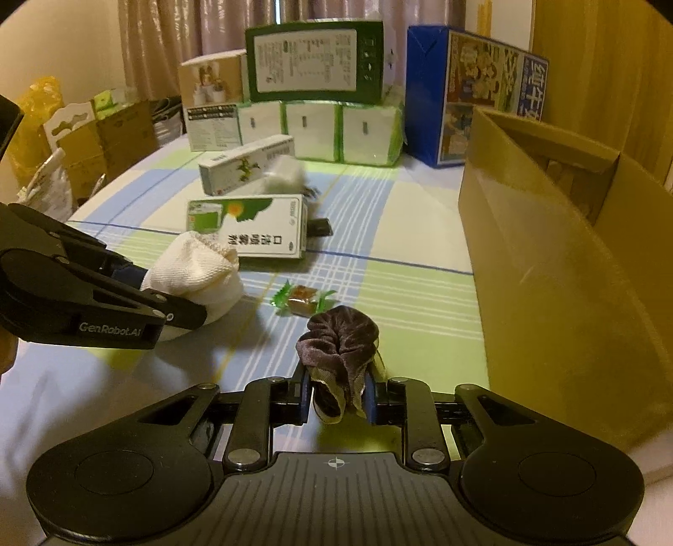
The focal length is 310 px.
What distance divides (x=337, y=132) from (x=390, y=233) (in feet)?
0.680

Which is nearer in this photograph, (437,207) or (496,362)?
(496,362)

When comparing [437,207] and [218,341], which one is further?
[437,207]

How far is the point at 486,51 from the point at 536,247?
0.403 m

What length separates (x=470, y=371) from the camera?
200 millimetres

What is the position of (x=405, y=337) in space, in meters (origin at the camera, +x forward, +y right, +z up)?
(0.224, 0.050, -0.034)

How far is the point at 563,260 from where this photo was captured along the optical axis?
0.357ft

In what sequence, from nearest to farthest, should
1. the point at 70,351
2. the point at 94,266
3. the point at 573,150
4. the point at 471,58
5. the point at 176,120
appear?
the point at 94,266, the point at 70,351, the point at 573,150, the point at 471,58, the point at 176,120

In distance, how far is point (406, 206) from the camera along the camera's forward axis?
1.173 feet

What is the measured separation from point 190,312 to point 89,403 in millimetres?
117

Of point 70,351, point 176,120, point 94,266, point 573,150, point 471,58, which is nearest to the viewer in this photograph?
point 94,266

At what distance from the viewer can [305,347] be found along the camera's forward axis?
0.128 m

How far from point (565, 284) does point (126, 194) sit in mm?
560

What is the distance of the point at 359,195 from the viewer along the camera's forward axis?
37.7 cm

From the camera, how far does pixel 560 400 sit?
97 millimetres

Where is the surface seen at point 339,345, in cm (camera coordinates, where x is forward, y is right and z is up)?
(13.6, 0.2, -2.4)

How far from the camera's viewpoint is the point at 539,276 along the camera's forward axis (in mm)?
134

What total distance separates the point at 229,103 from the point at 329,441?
0.522m

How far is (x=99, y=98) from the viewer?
0.929 m

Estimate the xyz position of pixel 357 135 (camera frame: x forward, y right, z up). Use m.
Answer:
(0.413, 0.032, 0.223)

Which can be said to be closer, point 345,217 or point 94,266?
point 94,266

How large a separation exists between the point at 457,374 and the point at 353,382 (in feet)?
0.366

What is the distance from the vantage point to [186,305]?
0.578 ft
